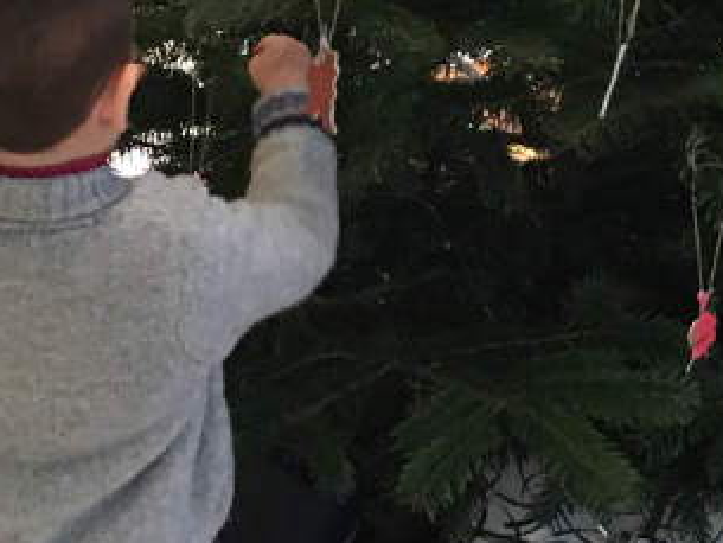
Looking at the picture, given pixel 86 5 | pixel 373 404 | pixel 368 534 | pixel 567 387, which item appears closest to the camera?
pixel 86 5

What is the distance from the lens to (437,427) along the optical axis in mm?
976

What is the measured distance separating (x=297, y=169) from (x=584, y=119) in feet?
0.55

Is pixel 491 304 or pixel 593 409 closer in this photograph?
pixel 593 409

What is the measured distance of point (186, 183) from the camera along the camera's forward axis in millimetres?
888

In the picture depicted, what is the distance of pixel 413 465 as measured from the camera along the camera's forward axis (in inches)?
37.0

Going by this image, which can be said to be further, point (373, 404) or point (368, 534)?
point (368, 534)

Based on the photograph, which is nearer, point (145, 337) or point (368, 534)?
point (145, 337)

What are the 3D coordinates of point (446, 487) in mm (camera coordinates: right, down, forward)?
(51, 130, 945)

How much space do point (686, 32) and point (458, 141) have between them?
0.17 meters

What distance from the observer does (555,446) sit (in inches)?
37.5

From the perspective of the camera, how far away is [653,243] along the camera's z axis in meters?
1.26

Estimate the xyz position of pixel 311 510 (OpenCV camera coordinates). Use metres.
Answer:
(-0.04, 0.19, 1.21)

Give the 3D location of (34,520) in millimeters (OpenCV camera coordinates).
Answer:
(-193, 148, 903)

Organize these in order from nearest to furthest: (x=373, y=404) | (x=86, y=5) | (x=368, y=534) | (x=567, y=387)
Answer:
(x=86, y=5)
(x=567, y=387)
(x=373, y=404)
(x=368, y=534)

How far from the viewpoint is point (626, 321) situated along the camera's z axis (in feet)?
3.53

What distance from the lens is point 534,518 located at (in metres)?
1.21

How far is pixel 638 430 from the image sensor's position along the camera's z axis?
115 centimetres

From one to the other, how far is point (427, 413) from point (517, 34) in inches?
9.6

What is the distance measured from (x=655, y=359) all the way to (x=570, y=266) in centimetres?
26

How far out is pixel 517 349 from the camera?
3.66ft
